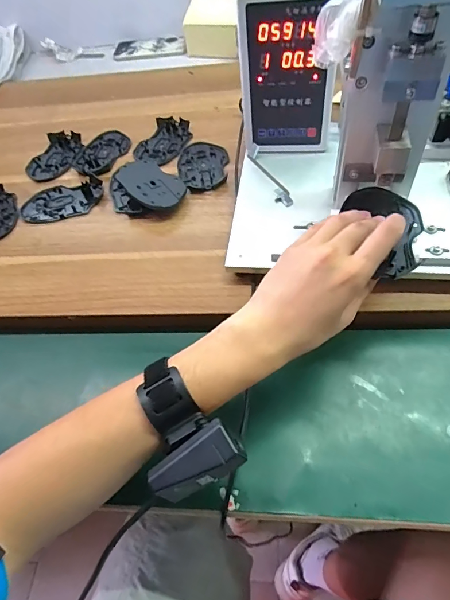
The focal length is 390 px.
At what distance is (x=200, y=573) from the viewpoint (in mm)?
469

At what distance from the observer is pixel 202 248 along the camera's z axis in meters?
0.466

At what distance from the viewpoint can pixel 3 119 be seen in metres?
0.688

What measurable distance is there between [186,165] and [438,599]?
0.610 meters

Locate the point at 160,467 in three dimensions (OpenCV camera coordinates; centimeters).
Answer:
(-4.7, 12.2, 28.2)

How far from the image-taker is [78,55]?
0.909 meters

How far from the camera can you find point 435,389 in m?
0.365

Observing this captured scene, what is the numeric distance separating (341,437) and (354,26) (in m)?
0.328

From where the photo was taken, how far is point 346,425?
0.356 m

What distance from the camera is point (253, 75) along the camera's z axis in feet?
1.475

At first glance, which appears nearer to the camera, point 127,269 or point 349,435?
point 349,435

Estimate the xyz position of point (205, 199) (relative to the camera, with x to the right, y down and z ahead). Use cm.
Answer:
(-2.6, -13.5, 52.2)

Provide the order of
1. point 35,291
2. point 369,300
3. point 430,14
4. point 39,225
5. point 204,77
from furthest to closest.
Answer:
point 204,77 → point 39,225 → point 35,291 → point 369,300 → point 430,14

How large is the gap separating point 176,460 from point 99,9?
106.4cm

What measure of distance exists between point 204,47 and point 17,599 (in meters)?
1.352

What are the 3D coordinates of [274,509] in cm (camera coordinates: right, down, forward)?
(4.1, 17.4, 32.1)

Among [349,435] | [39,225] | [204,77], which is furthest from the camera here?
[204,77]

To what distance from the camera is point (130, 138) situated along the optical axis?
628 millimetres

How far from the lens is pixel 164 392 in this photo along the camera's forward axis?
0.943 feet

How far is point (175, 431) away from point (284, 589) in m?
0.776

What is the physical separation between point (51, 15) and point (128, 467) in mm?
1086

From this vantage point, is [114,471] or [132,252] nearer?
[114,471]

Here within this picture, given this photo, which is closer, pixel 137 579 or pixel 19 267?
pixel 137 579
